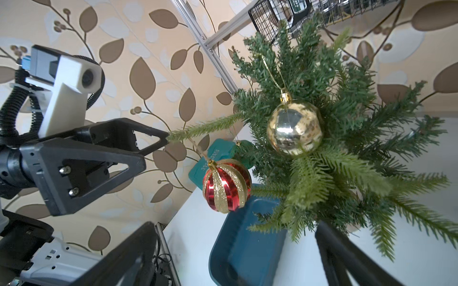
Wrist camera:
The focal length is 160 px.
How far into the scene is the shiny gold bauble at (294, 132), counting from the camera (m)?
roughly 0.153 metres
Is the shiny gold bauble at (294, 132) small enough across to fit a 0.11 metres opening?
yes
